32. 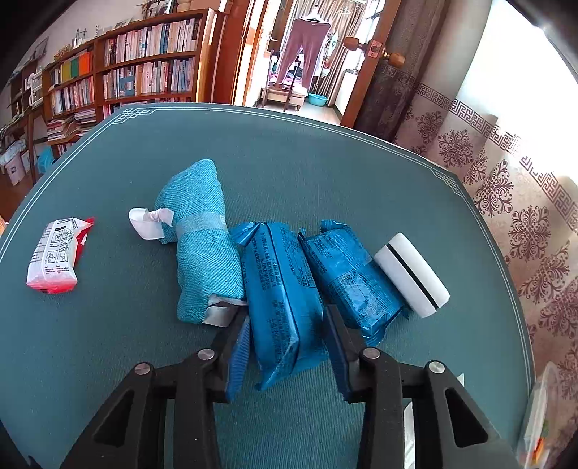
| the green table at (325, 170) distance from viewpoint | 25.2 cm. |
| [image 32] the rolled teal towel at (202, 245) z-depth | 11.6 cm. |
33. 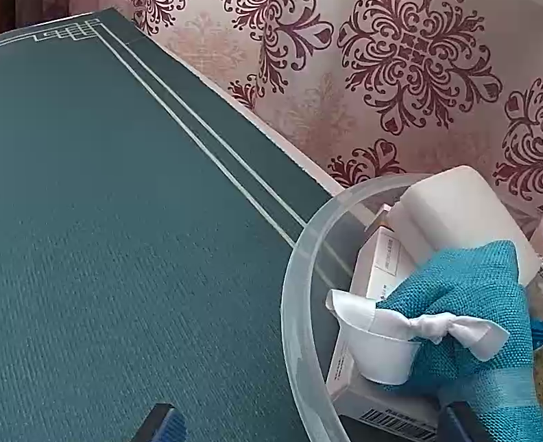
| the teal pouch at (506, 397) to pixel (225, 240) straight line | 14.7 cm. |
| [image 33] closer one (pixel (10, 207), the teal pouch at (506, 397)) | The teal pouch at (506, 397). |
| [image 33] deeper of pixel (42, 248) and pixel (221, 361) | Pixel (42, 248). |
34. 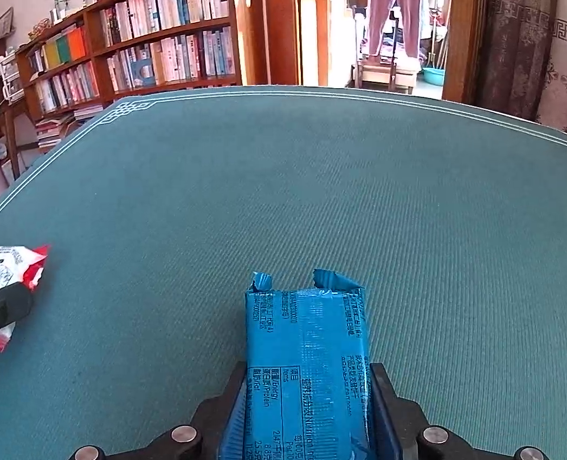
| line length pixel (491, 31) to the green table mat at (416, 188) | 78.8 cm. |
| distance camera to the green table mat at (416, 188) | 21.2 cm. |
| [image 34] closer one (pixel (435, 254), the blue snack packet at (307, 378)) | The blue snack packet at (307, 378). |
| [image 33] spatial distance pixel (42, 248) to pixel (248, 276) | 10.4 cm. |
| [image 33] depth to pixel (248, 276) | 19.3 cm. |
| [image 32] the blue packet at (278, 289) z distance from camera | 10.7 cm. |
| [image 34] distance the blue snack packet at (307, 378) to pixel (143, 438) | 7.5 cm. |
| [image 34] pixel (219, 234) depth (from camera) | 19.3 cm. |
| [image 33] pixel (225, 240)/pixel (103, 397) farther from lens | Pixel (225, 240). |
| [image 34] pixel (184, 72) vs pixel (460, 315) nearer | Pixel (460, 315). |
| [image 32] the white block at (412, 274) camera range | 13.4 cm. |
